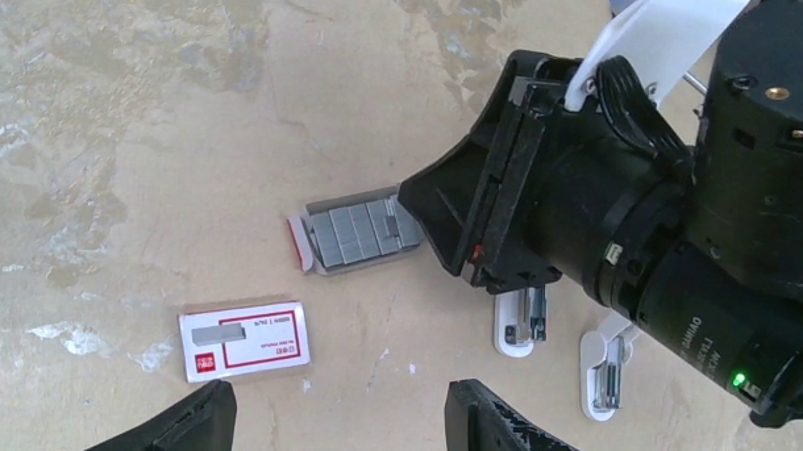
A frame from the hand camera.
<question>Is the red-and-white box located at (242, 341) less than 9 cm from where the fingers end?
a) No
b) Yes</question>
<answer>a)</answer>
